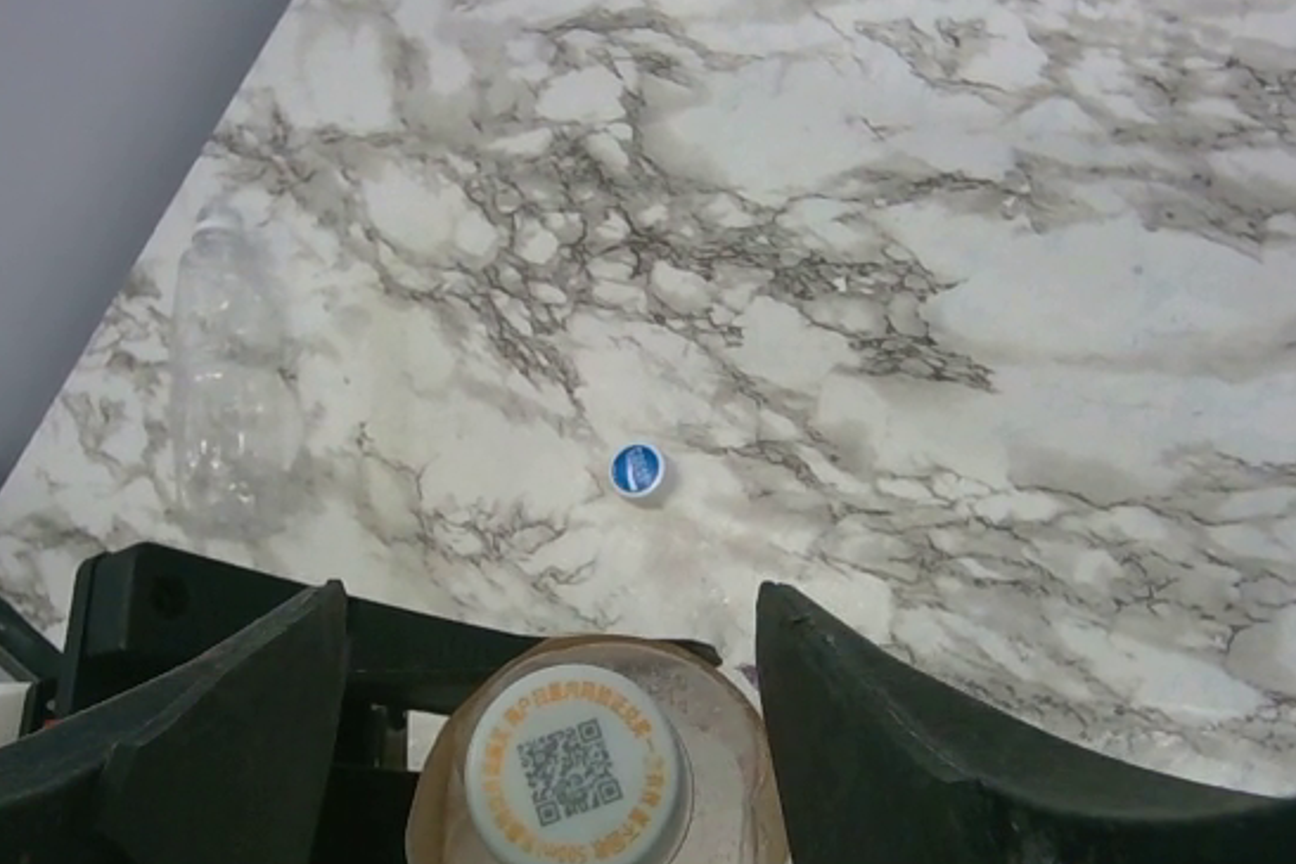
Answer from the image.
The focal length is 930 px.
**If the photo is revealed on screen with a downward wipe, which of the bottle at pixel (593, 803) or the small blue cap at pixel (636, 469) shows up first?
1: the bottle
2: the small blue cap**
2

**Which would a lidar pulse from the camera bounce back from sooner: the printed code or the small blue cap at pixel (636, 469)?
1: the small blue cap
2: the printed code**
2

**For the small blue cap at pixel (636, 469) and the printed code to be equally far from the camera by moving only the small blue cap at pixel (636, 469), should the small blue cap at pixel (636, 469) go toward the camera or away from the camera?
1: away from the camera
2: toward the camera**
2

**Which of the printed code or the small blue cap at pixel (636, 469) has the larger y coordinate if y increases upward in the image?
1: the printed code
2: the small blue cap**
2

